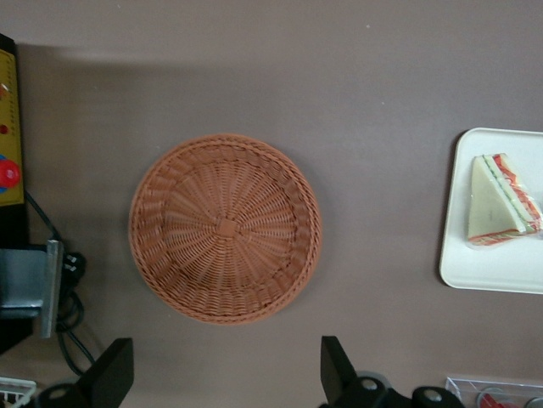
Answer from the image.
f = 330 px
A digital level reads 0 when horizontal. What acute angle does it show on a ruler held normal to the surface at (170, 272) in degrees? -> 43
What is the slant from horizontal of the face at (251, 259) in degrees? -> 1
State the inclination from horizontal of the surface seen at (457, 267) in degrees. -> 0
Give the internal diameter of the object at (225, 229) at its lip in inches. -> 10.8
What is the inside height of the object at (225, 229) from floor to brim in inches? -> 1.7
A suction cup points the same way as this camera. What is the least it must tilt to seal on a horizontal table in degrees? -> 6
